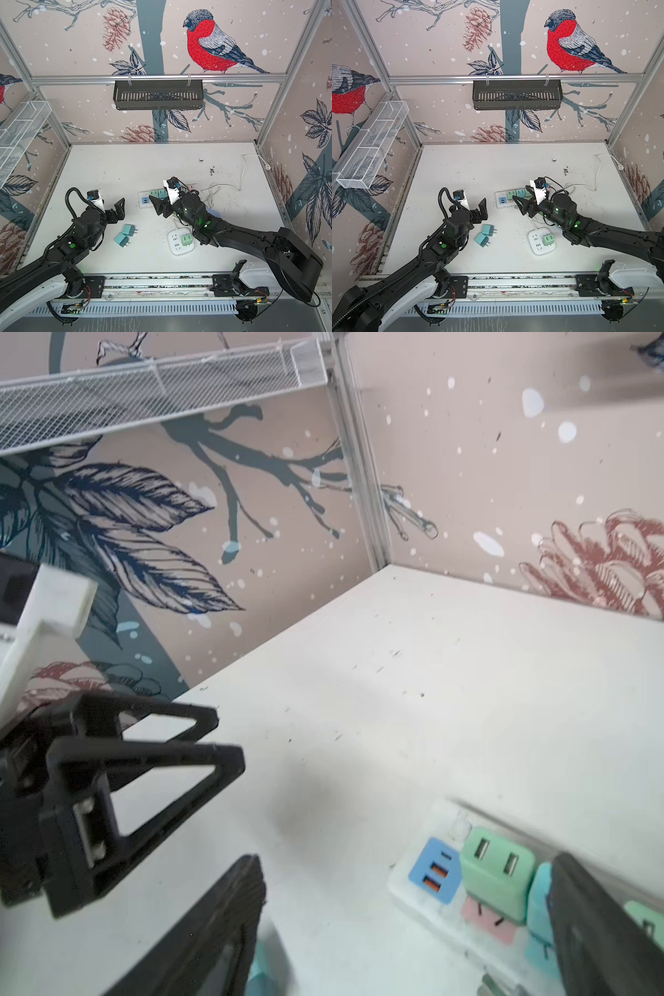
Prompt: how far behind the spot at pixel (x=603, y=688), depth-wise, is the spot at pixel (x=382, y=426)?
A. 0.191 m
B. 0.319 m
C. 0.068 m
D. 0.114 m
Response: B

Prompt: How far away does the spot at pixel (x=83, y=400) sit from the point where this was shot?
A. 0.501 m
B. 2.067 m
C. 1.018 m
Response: A

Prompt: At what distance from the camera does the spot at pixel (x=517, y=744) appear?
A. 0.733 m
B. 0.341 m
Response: B

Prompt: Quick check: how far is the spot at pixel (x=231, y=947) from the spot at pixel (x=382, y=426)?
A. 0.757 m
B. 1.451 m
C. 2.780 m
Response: A

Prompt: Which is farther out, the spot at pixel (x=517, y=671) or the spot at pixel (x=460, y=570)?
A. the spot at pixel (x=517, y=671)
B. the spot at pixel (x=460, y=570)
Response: B

